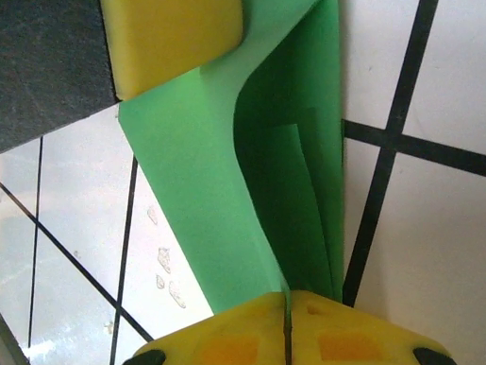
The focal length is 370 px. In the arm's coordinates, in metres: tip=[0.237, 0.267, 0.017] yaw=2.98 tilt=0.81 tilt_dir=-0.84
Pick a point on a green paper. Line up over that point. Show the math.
Green paper: pixel (267, 97)
Going straight down, the gripper lands at: (304, 303)
Offset right in the image ≈ -0.003 m
Offset up in the image ≈ 0.053 m
Image right, in the arm's axes = (cos(yaw), sin(yaw)) = (cos(2.98), sin(2.98)) = (-0.987, 0.161)
Image up, in the arm's axes = (-sin(yaw), cos(yaw)) = (-0.161, -0.987)
Move = offset right × image right + offset up × image up = -0.003 × (-0.987, 0.161) + 0.053 × (-0.161, -0.987) = (-0.006, -0.053) m
Target = tip + move = (0.237, 0.267) + (-0.006, -0.053) = (0.231, 0.214) m
Length of the move = √((-0.006)² + (-0.053)²) = 0.053 m
Lined up before the move (within 0.02 m)? 0.053 ≥ 0.02, so no
